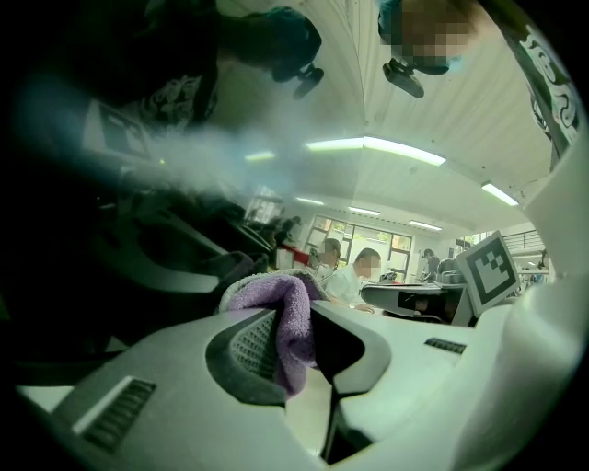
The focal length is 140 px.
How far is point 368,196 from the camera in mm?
3630

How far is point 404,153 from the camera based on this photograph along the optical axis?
4.517 ft

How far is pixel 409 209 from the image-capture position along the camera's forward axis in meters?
3.273

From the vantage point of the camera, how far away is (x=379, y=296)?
171 mm

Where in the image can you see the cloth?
(296, 317)

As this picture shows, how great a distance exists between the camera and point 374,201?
3.547 meters
